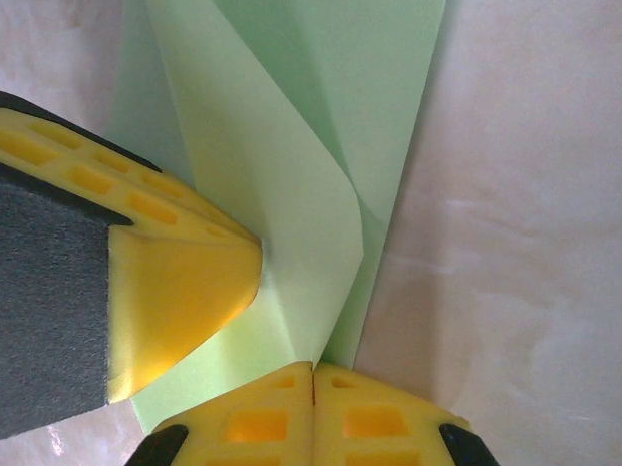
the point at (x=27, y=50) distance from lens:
152 millimetres
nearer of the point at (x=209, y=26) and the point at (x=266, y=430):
the point at (x=266, y=430)
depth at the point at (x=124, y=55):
118 millimetres
